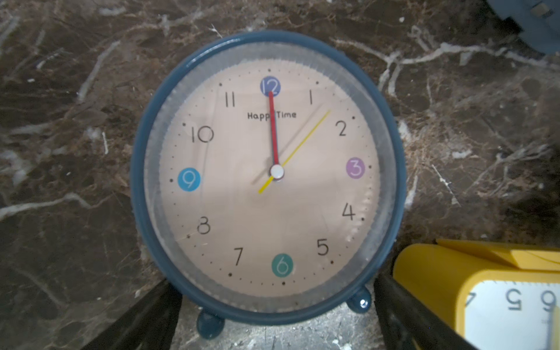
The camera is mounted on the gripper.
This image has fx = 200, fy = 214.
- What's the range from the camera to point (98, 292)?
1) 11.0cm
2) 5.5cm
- 1) 11.0cm
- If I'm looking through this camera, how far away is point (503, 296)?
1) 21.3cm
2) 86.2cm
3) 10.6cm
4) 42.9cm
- 3) 10.6cm
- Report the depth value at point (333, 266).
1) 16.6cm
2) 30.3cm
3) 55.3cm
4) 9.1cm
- 4) 9.1cm
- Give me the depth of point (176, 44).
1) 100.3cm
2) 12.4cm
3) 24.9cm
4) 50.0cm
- 2) 12.4cm
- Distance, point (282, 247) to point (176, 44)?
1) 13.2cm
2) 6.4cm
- 1) 13.2cm
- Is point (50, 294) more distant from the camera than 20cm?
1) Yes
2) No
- 2) No
